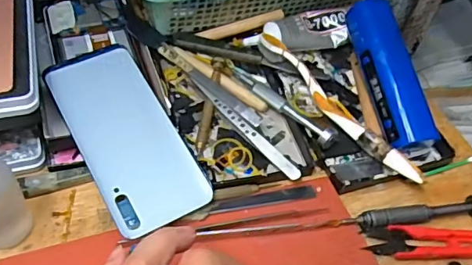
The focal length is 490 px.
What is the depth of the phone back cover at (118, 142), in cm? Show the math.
Opposite edges: (87, 54), (172, 223)
Real size: about 14.4 cm
Apparent size = sqrt((172 - 87)^2 + (223 - 54)^2) = 189 px
Depth = focal length * real size / apparent size = 490 * 14.4 / 189 = 37.3 cm
